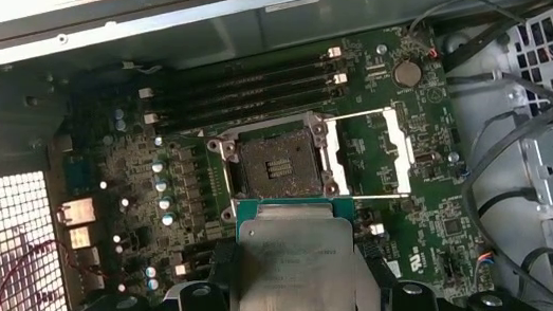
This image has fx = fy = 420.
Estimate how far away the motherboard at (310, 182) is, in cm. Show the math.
Actual size ~ 28.2 cm
Edge pixels: (97, 217), (462, 158)
Size in pixels = sqrt((462 - 97)**2 + (217 - 158)**2) = 370 px
Distance from the camera = focal length * actual size / size in pixels = 420 * 28.2 / 370 = 32.0 cm
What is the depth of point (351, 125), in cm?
32.9
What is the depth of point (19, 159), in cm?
26.5
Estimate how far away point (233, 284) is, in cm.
13.4
